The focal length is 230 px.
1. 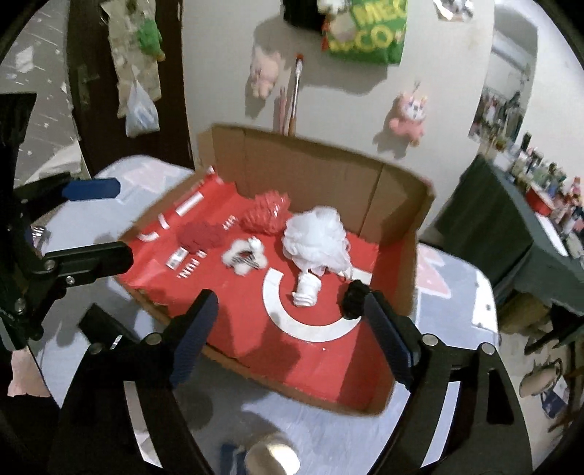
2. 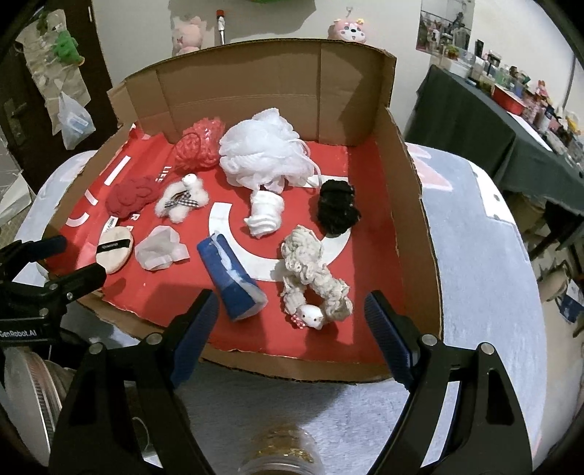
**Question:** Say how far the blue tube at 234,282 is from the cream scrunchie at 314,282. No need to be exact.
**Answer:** around 6 cm

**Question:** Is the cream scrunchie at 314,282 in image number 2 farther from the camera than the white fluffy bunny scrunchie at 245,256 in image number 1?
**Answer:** no

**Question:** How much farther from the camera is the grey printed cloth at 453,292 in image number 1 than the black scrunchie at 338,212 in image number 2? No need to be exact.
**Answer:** 10 cm

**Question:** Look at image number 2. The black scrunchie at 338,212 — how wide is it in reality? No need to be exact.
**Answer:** around 3 cm

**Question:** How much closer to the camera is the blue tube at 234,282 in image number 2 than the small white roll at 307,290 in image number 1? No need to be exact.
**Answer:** 11 cm

